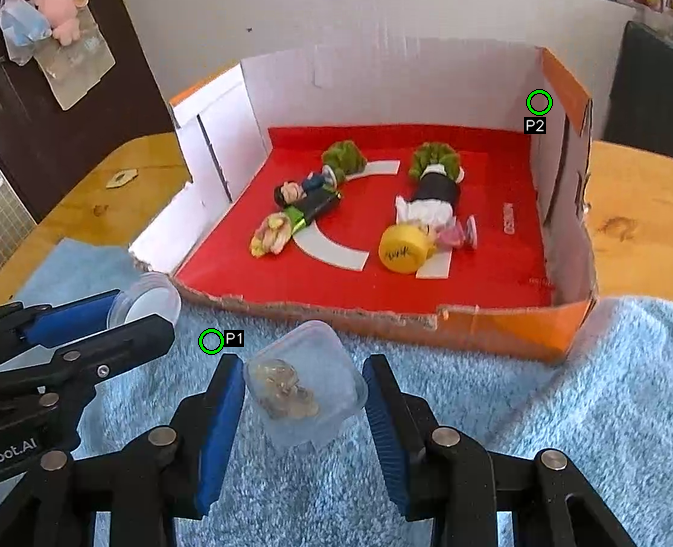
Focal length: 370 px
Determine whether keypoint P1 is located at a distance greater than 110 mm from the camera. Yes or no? Yes
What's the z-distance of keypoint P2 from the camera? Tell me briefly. Keypoint P2 sits 248 mm from the camera.
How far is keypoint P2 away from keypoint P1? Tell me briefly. A string stretched from keypoint P2 to keypoint P1 would measure 307 mm.
